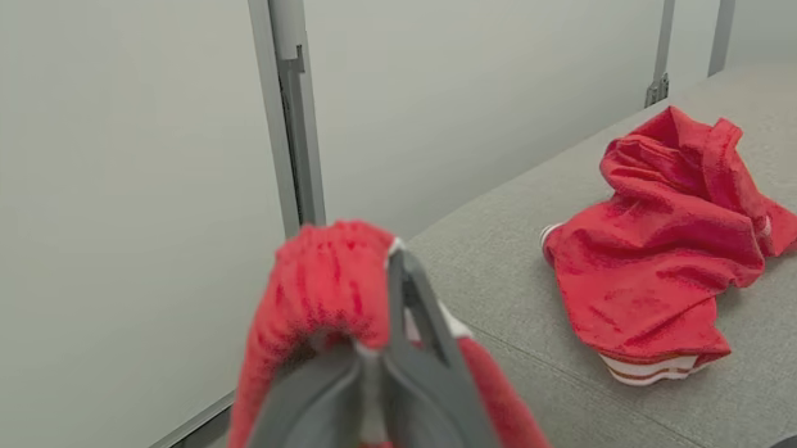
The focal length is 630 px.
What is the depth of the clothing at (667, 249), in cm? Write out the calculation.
Real size ≈ 16.8 cm
Opposite edges: (569, 317), (756, 188)
Size in the image = √((756 − 569)² + (317 − 188)²) = 227 px
Distance from the camera = focal length × real size / size in the image = 630 × 16.8 / 227 = 46.6 cm
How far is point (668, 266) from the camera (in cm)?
44.2
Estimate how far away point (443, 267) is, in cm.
58.2
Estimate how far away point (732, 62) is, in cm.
140.7
